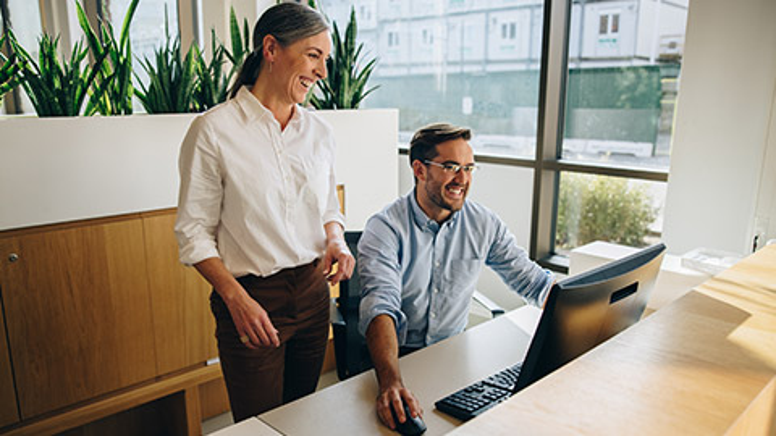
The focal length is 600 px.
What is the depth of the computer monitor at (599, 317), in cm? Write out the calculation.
Opposite edges: (513, 392), (665, 246)
Real span ~ 39.7 cm
Apparent span = sqrt((665 - 513)**2 + (392 - 246)**2) = 211 px
Depth = focal length * real span / apparent span = 600 * 39.7 / 211 = 112.9 cm
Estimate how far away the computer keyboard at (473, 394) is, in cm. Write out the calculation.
Opposite edges: (436, 409), (522, 366)
Real span ~ 22.3 cm
Apparent span = sqrt((522 - 436)**2 + (409 - 366)**2) = 96 px
Depth = focal length * real span / apparent span = 600 * 22.3 / 96 = 139.4 cm
